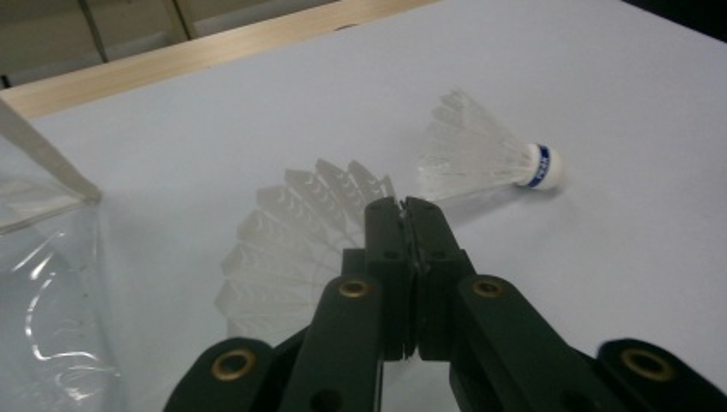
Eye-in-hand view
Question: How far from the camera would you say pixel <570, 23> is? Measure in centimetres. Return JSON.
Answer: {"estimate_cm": 35.2}

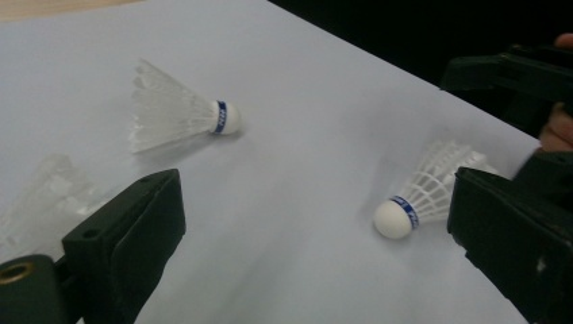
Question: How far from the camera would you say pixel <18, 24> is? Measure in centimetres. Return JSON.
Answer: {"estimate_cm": 28.0}

